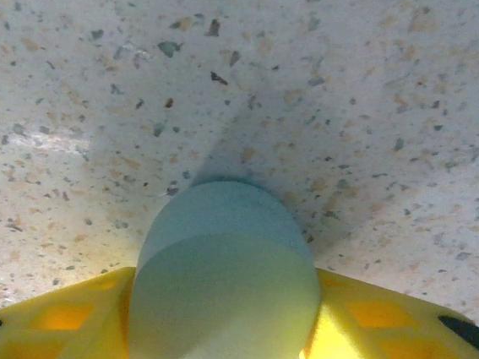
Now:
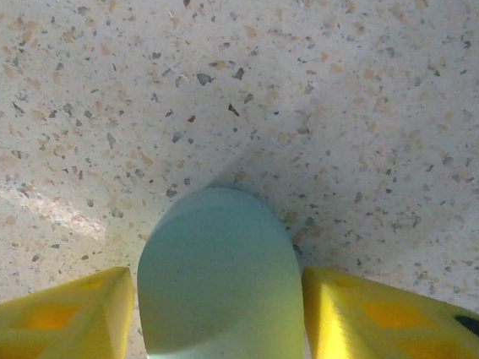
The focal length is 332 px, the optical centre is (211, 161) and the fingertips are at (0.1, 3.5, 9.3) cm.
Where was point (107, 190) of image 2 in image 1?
[101, 204]
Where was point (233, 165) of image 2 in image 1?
[236, 145]
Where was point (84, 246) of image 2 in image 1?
[99, 261]
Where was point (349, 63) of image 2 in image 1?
out of view
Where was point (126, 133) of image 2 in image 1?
[97, 140]
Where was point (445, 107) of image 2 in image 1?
out of view
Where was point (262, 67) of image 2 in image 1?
[242, 10]
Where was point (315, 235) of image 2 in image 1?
[351, 196]
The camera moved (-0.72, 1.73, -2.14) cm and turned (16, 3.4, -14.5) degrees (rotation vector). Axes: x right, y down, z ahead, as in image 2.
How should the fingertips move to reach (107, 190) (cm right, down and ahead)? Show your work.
Same point in image 1: (101, 204)
Lens distortion: small
Corrected for the turn = (101, 204) rotated by (-16, -3.4, 14.5) degrees = (50, 270)
Shift in y = 270 - 190 = 80 px
Pixels from centre = 270 - 161 = 109 px
Depth = (focal length × move down - pixels from centre × move ahead) / shift = (332 × 1.73 - 109 × (-2.14)) / 80 = (574.36 - (-233.26)) / 80 = 807.62 / 80 = 10.1 cm
Right of the camera = (x - centre x) × depth / focal length = (107 - 211) × 10.1 / 332 = -3.2 cm
Down from the camera = (y - centre y) × depth / focal length = (190 - 161) × 10.1 / 332 = 0.9 cm
From the fingertips = (right, down, depth) - fingertips = (-3.2, 0.9, 10.1) - (0.1, 3.5, 9.3) = (-3.3, -2.6, 0.8) cm
Would closing now pinch that exact spot? no
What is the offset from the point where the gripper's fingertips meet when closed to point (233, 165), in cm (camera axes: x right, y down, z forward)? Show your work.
Same point in image 1: (236, 145)
Lens distortion: small
Corrected for the turn = (236, 145) rotated by (-16, -3.4, 14.5) degrees = (208, 243)
Shift in y = 243 - 165 = 78 px
Pixels from centre = 243 - 161 = 82 px
Depth = (focal length × move down - pixels from centre × move ahead) / shift = (332 × 1.73 - 82 × (-2.14)) / 78 = (574.36 - (-175.48)) / 78 = 749.84 / 78 = 9.6 cm
Right of the camera = (x - centre x) × depth / focal length = (233 - 211) × 9.6 / 332 = 0.6 cm
Down from the camera = (y - centre y) × depth / focal length = (165 - 161) × 9.6 / 332 = 0.1 cm
From the fingertips = (right, down, depth) - fingertips = (0.6, 0.1, 9.6) - (0.1, 3.5, 9.3) = (0.5, -3.4, 0.3) cm
Would closing now pinch that exact spot? no
